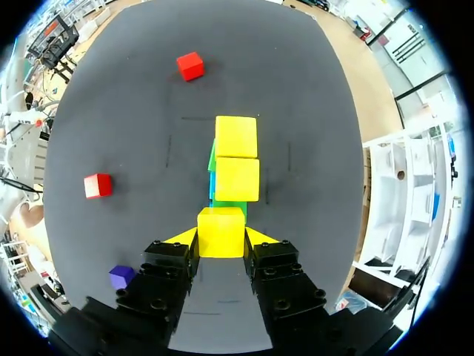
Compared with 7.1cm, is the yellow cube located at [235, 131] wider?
no
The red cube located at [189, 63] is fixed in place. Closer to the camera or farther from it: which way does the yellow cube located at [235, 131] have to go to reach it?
farther
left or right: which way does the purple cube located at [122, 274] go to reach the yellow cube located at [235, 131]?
right
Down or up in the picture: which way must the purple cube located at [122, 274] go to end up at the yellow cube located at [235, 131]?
up
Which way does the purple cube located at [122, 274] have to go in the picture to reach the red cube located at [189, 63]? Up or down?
up
